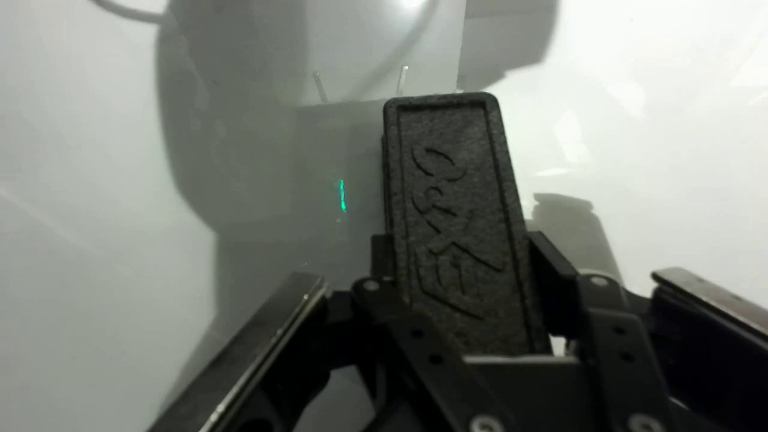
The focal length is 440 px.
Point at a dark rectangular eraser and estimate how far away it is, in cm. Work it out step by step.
Location: (450, 180)
Opposite edges: (392, 243), (522, 215)
Apparent span = sqrt((522 - 392)^2 + (243 - 215)^2) = 133 px
Physical span ≈ 5.0 cm
Depth = focal length * physical span / apparent span = 440 * 5.0 / 133 = 16.5 cm
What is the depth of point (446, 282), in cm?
14.9
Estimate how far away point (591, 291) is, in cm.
12.2
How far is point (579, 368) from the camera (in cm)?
9.4
